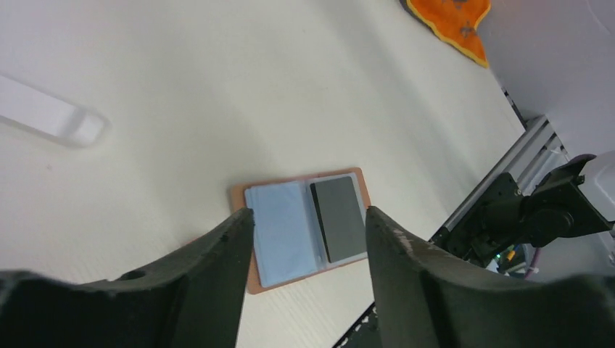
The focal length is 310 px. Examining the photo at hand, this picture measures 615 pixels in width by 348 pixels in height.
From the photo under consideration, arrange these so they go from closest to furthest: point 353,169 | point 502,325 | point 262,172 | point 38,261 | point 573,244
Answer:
point 502,325
point 38,261
point 262,172
point 353,169
point 573,244

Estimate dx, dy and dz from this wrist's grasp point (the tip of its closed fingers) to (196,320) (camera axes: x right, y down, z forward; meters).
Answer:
(-0.027, 0.017, -0.073)

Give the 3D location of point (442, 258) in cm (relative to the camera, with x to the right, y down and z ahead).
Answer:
(3.5, 2.3, 8.5)

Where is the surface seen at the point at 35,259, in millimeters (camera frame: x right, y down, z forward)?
(-207, 63, 232)

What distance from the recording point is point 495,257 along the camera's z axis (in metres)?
0.448

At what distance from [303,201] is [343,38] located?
0.766 feet

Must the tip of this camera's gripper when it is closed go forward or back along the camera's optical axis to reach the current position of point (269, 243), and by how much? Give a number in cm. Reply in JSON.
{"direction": "forward", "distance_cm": 15.3}

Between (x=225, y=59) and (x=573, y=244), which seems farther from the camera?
(x=573, y=244)

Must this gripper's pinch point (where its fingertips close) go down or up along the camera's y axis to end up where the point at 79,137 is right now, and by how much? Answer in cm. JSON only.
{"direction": "up", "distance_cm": 4.8}

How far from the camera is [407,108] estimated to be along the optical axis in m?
0.442

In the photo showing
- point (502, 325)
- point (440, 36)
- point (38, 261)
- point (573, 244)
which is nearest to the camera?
point (502, 325)

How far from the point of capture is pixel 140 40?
30.1cm

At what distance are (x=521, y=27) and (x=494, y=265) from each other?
43.4 cm

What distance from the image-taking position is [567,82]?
560 mm

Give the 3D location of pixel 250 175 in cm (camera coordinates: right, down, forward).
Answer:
(-6.3, 0.1, 31.9)

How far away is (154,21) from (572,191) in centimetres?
46.7

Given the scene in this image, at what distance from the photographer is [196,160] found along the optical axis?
299 millimetres

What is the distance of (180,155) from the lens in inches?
11.55

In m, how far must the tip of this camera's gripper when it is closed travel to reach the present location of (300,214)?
0.176

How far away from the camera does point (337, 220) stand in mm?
337

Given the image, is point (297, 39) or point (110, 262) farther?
point (297, 39)

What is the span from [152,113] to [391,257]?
0.272 m

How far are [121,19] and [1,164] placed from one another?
163 millimetres

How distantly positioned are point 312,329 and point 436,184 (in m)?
0.255

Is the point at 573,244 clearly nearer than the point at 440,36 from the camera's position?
No

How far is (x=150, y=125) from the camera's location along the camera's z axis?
0.288 m

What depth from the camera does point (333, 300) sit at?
12.98 inches
